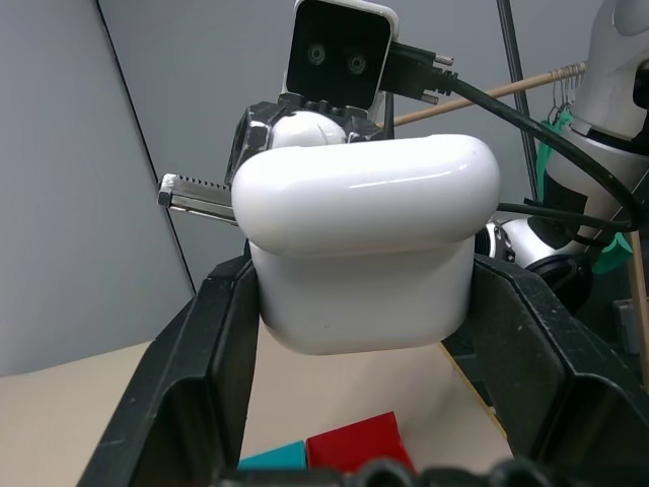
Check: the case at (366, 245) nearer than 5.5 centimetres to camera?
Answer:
no
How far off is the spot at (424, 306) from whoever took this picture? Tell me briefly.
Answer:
Looks like 8.9 centimetres.
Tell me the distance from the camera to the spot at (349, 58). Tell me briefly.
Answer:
Maybe 17.1 centimetres.
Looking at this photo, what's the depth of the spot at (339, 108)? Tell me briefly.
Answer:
17.4 centimetres or so.
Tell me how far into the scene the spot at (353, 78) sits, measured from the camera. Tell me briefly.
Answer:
Approximately 17.3 centimetres.
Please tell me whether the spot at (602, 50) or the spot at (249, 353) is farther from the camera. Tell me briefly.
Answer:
That would be the spot at (602, 50).
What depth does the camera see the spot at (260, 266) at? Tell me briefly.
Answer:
About 8.9 centimetres from the camera.
